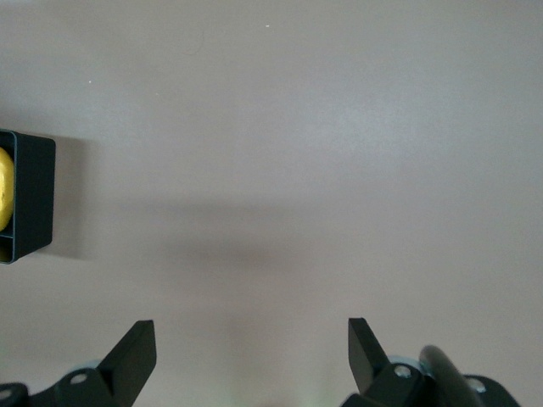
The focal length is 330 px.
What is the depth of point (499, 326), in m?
0.62
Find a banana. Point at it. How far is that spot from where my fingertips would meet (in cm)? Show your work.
Where the fingertips would meet: pixel (252, 324), depth ≈ 16.4 cm
Banana: pixel (3, 191), depth ≈ 57.2 cm
Ahead = object depth - fingertip depth = 57.2 - 16.4 = 40.8 cm
Right of the fingertips ≈ -46.4 cm
Down from the fingertips ≈ -8.4 cm
Distance = √(ahead² + right² + down²) = √(40.8² + (-46.4)² + (-8.4)²) = 62.4 cm
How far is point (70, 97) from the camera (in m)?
0.65
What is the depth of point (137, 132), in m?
0.64
